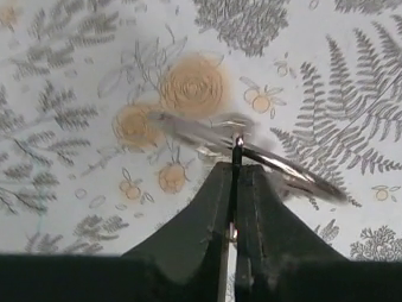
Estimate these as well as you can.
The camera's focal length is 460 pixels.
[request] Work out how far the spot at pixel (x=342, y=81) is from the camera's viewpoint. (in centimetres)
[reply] 28.0 cm
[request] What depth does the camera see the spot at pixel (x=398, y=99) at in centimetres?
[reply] 28.2 cm
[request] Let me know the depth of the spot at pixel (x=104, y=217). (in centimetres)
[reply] 29.9 cm
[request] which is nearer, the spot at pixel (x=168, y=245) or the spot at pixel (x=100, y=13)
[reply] The spot at pixel (x=168, y=245)
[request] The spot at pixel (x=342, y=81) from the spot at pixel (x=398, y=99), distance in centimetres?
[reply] 3.8 cm
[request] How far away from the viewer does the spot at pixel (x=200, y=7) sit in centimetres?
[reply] 27.4 cm
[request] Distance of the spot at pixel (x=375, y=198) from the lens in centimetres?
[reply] 29.4 cm
